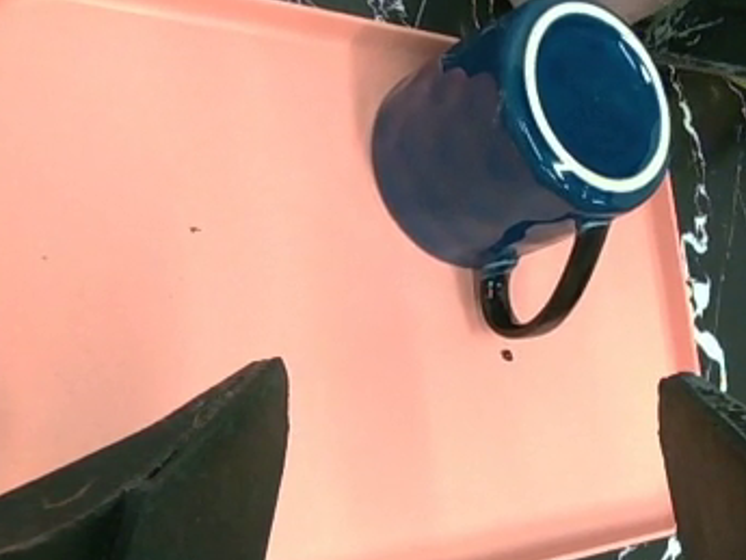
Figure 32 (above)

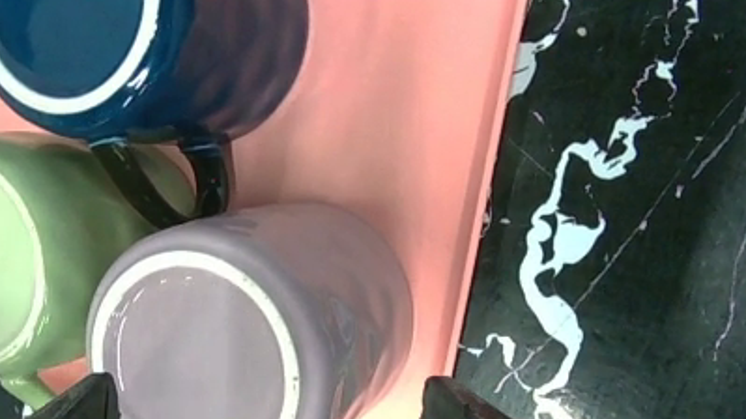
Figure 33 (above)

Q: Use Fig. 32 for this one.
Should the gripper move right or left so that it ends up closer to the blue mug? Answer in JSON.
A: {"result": "right"}
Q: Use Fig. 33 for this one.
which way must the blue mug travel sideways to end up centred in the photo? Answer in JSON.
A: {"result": "right"}
